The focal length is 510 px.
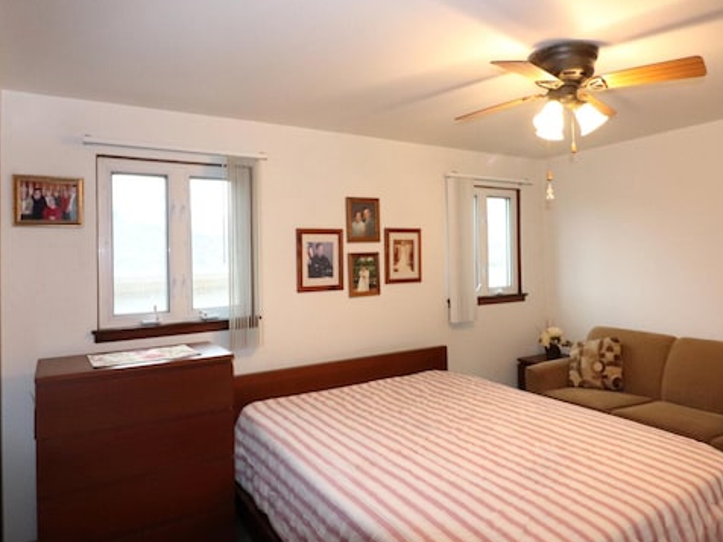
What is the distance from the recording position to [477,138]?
389cm

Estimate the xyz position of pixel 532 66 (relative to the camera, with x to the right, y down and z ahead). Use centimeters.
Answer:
(66, -79, 193)

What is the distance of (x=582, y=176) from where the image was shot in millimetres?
4451

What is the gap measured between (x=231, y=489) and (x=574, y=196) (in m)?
3.63

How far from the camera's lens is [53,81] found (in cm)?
258

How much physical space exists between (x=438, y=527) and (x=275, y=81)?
2.12 metres

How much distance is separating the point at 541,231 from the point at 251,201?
2.84 m

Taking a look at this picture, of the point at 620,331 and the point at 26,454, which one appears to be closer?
the point at 26,454

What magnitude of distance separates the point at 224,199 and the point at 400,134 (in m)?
1.35

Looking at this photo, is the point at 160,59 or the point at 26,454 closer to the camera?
the point at 160,59

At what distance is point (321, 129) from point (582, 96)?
187cm

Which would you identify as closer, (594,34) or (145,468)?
(594,34)

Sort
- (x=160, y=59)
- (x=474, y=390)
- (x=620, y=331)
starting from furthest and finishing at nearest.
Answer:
1. (x=620, y=331)
2. (x=474, y=390)
3. (x=160, y=59)

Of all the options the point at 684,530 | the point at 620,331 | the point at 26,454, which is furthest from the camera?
the point at 620,331

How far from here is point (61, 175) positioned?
283cm

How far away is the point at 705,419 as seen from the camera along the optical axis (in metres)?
3.09

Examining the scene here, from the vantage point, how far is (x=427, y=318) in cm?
412

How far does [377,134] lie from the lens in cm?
373

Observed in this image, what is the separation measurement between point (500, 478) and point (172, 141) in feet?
8.37

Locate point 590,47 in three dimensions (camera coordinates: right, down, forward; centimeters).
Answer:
(97, -95, 213)

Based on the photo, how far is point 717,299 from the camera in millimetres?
3597

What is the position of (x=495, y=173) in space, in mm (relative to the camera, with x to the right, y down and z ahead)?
(1188, -860, 4481)

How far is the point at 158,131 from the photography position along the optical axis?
307cm
